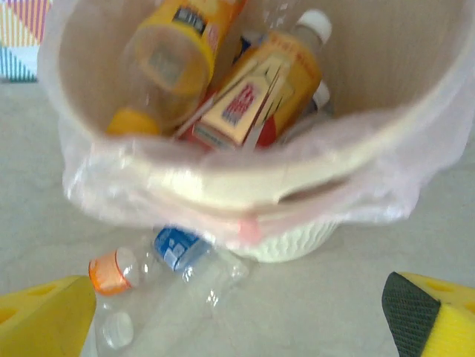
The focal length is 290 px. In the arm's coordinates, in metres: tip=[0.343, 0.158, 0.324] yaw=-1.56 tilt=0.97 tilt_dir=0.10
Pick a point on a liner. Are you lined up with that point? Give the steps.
Liner: pixel (245, 224)
Where the gripper would land if it went straight down: (273, 327)
Error right in the image ≈ -0.004 m
Error up in the image ≈ 0.043 m
Image right, in the arm's axes = (cos(yaw), sin(yaw)) = (cos(-1.56), sin(-1.56)) = (0.011, -1.000)
Image up, in the arm's axes = (-sin(yaw), cos(yaw)) = (1.000, 0.011)
Move = error right · image right + error up · image up = -0.004 · (0.011, -1.000) + 0.043 · (1.000, 0.011) = (0.043, 0.004) m
Goal = tip + move = (0.343, 0.158) + (0.043, 0.004) = (0.386, 0.162) m
Distance to move = √(0.043² + 0.004²) = 0.043 m
Lined up (within 0.02 m)? 0.043 ≥ 0.02, so no
